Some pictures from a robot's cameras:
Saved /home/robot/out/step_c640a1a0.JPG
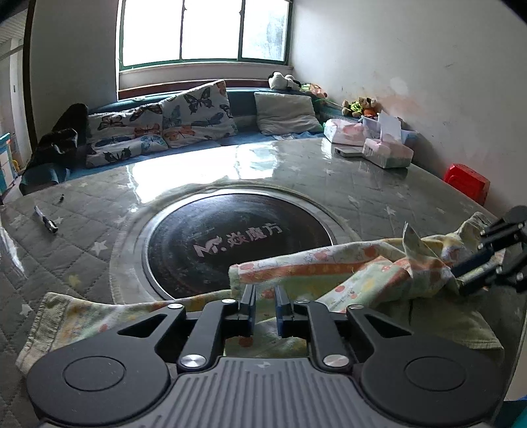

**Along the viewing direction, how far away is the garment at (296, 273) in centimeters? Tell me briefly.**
Somewhere near 22 centimeters.

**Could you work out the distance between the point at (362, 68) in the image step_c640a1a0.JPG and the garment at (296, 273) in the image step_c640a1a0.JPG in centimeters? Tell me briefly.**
About 241 centimeters, straight-line.

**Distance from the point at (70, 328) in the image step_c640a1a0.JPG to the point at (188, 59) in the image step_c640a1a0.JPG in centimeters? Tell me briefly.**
About 286 centimeters apart.

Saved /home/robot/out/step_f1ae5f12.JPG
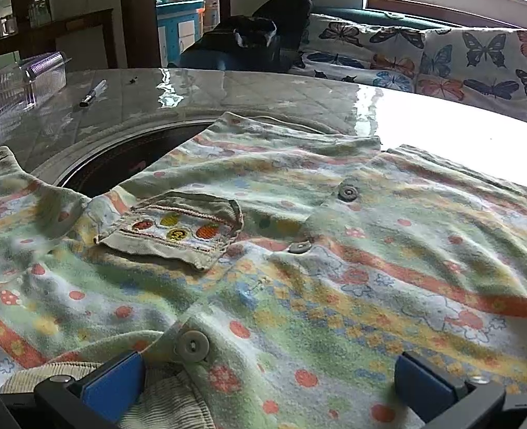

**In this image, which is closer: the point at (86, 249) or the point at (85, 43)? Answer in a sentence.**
The closer one is the point at (86, 249).

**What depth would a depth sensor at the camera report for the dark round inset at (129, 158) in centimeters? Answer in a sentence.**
The camera is 34 centimeters from the dark round inset at (129, 158).

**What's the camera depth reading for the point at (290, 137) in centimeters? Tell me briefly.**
Depth: 36 centimeters.

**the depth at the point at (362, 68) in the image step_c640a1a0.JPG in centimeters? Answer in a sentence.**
It's 181 centimeters away.

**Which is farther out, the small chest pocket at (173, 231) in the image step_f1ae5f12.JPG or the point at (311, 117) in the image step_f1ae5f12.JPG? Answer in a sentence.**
I'd go with the point at (311, 117) in the image step_f1ae5f12.JPG.

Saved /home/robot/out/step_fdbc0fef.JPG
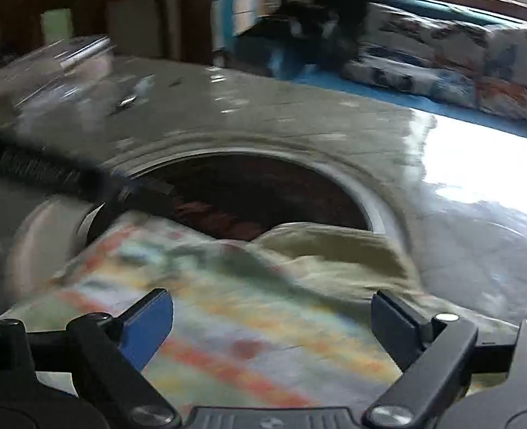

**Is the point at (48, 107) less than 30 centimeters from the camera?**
Nope.

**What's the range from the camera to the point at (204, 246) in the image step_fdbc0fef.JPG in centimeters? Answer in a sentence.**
It's roughly 25 centimeters from the lens.

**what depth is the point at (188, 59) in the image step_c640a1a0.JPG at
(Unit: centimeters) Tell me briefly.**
About 211 centimeters from the camera.

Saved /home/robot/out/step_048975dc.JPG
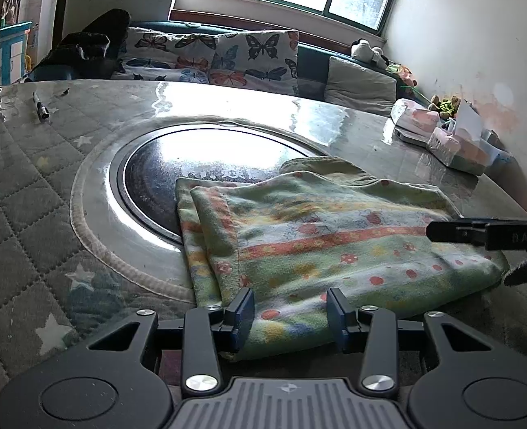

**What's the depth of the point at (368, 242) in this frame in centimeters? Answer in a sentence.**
Its depth is about 22 centimeters.

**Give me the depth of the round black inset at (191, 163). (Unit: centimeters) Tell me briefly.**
Maybe 31 centimeters.

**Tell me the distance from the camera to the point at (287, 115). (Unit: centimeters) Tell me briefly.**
Roughly 50 centimeters.

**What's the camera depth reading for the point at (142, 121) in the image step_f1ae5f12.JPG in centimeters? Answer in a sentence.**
It's about 42 centimeters away.

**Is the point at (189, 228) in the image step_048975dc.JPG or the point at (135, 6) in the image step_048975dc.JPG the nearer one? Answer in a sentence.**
The point at (189, 228) in the image step_048975dc.JPG is in front.

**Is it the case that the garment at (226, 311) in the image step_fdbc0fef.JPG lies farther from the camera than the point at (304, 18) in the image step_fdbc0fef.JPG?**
Nope.

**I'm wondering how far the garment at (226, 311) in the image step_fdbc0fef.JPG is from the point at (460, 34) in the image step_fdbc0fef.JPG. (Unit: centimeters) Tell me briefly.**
~177 centimeters

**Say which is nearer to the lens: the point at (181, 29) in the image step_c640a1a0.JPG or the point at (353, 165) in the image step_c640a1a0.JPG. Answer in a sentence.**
The point at (353, 165) in the image step_c640a1a0.JPG is the nearer one.

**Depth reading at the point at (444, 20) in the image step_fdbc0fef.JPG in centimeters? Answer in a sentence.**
It's 162 centimeters away.

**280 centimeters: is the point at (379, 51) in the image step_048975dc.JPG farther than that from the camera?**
Nope.

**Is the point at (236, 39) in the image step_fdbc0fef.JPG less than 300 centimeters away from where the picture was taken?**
Yep.

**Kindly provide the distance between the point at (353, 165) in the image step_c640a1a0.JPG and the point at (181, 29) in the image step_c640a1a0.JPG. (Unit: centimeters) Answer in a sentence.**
That's roughly 266 centimeters.

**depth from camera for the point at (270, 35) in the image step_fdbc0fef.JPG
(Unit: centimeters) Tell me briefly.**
Maybe 147 centimeters.

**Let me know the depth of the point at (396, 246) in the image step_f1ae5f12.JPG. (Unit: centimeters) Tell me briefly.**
About 21 centimeters from the camera.

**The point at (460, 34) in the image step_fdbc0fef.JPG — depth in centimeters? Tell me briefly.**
Somewhere near 150 centimeters.

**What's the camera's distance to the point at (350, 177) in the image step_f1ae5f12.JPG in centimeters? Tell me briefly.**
Roughly 28 centimeters.

